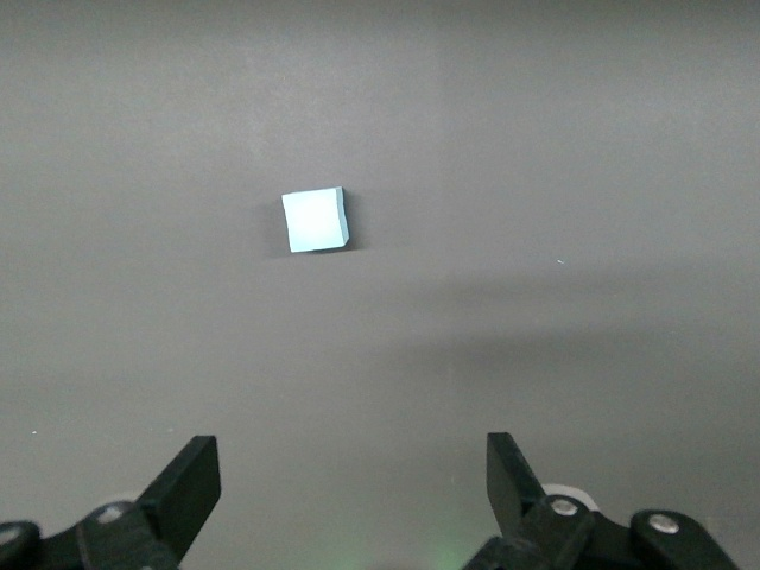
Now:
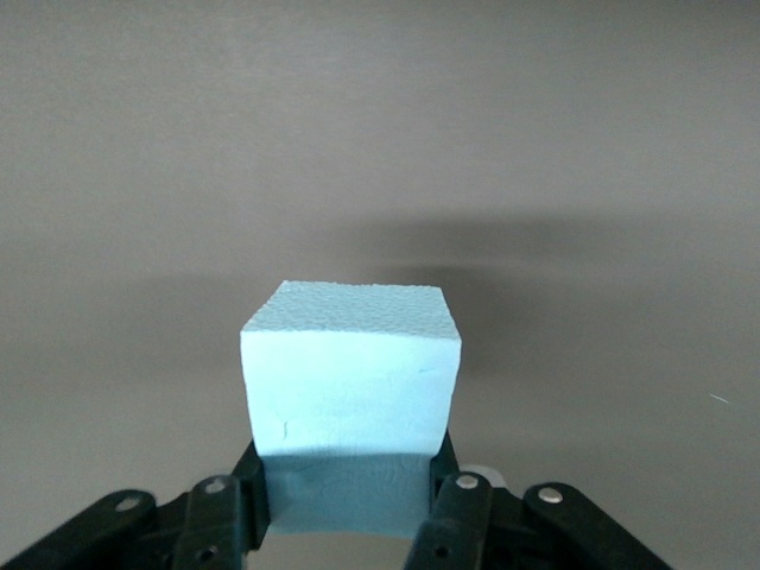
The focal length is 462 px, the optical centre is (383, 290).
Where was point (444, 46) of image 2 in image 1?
[367, 59]
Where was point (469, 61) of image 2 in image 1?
[381, 66]
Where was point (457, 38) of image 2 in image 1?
[374, 54]
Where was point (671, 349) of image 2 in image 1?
[522, 229]
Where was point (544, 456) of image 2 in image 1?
[453, 306]
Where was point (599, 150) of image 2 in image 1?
[460, 110]
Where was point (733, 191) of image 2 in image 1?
[541, 130]
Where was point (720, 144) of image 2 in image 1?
[528, 103]
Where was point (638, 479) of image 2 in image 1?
[515, 319]
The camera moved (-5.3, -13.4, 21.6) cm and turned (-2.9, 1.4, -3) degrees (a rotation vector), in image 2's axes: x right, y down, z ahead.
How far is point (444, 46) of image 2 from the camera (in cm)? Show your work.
Same point in image 1: (367, 59)
Lens distortion: small
Without the rotation = (367, 59) rotated by (2.9, -1.4, 3) degrees = (368, 28)
Shift in x = 368 - 444 = -76 px
Pixels from centre = 368 - 383 = -15 px
Depth = (focal length * move right - pixels from centre * move ahead) / shift = (462 * (-5.3) - (-15) * 21.6) / (-76) = (-2448.6 - (-324)) / (-76) = -2124.6 / (-76) = 28.0 cm
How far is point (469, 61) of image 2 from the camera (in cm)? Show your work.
Same point in image 1: (381, 66)
Lens distortion: small
Without the rotation = (381, 66) rotated by (2.9, -1.4, 3) degrees = (382, 36)
Shift in x = 382 - 469 = -87 px
Pixels from centre = 382 - 383 = -1 px
Depth = (focal length * move right - pixels from centre * move ahead) / shift = (462 * (-5.3) - (-1) * 21.6) / (-87) = (-2448.6 - (-21.6)) / (-87) = -2427 / (-87) = 27.9 cm
